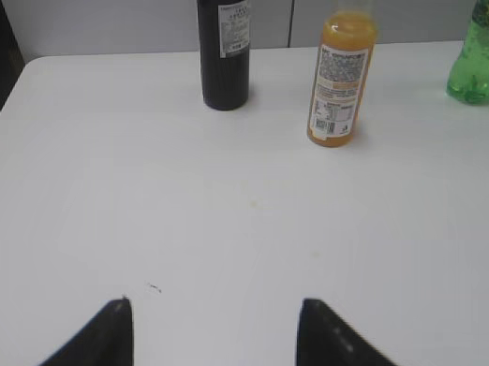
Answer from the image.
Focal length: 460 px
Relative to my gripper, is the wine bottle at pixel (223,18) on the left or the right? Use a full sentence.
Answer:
Relative to the end effector, the wine bottle at pixel (223,18) falls on the right.
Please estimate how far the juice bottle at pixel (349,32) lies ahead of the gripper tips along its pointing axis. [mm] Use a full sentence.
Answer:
Ignoring sideways offset, the juice bottle at pixel (349,32) is ahead of the fingertips along the approach axis by 347 mm.
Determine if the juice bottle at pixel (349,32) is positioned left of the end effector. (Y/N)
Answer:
N
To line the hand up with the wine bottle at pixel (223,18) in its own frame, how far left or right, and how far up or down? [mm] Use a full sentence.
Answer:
The in-plane displacement from the gripper axis to the wine bottle at pixel (223,18) amounts to 13 mm to the right and 93 mm up.
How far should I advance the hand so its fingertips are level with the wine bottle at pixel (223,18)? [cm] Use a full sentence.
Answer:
In the pointing direction, the distance still to close between the jaws and the wine bottle at pixel (223,18) is 42.4 cm.
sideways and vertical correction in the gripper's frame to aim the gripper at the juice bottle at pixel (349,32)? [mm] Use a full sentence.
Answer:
The in-plane displacement from the gripper axis to the juice bottle at pixel (349,32) amounts to 125 mm to the right and 78 mm up.
